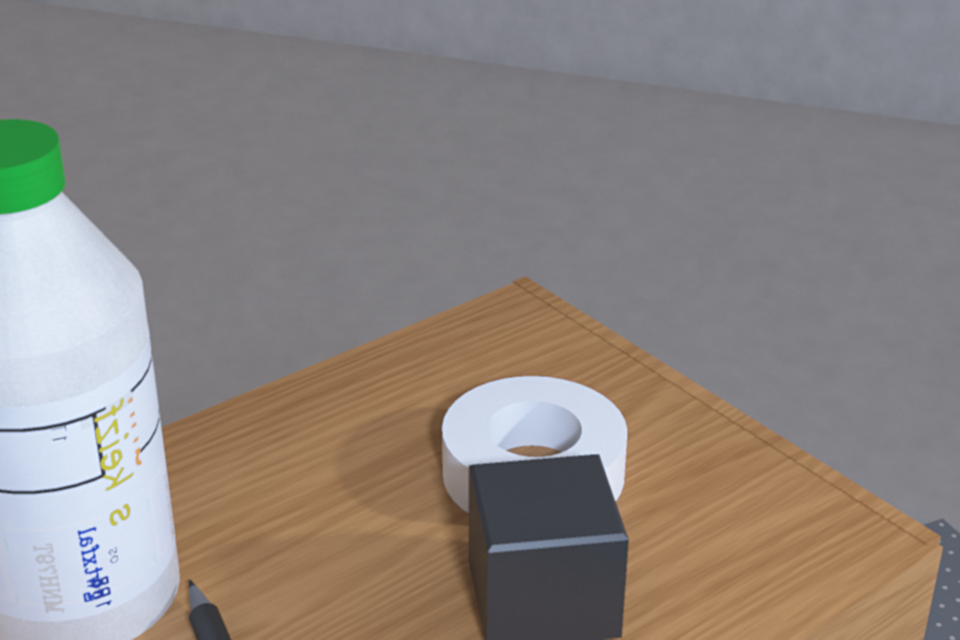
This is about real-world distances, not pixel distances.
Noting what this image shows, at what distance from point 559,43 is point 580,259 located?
3.020 ft

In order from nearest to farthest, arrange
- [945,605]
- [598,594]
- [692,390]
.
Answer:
[598,594] → [692,390] → [945,605]

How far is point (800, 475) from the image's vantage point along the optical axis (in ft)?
1.763

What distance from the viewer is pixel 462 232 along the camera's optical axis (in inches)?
123.96

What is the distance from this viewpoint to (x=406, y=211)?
10.574 ft

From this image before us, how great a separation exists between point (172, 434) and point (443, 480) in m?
0.100

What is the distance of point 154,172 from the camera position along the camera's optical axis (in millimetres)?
3367

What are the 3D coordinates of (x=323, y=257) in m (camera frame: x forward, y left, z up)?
(3.061, 0.307, 0.122)

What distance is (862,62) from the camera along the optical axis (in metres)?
3.582

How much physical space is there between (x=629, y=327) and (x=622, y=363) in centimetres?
226.5

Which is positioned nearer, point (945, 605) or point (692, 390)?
point (692, 390)

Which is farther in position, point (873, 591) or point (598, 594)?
point (873, 591)

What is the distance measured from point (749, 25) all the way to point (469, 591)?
10.785 feet

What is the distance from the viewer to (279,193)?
129.43 inches

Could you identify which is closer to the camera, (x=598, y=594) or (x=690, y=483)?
(x=598, y=594)

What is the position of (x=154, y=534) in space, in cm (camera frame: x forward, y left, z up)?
(46.2, 9.6, -6.3)

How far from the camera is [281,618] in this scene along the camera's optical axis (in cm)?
47.6

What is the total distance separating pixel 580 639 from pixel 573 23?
3394 millimetres

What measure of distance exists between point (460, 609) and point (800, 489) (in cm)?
12.9

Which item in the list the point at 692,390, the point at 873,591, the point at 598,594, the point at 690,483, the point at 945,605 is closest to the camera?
the point at 598,594

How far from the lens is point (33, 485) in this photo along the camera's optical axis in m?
0.427

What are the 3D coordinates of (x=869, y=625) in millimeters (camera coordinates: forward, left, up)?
(496, -124, -97)

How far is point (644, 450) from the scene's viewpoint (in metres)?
0.549
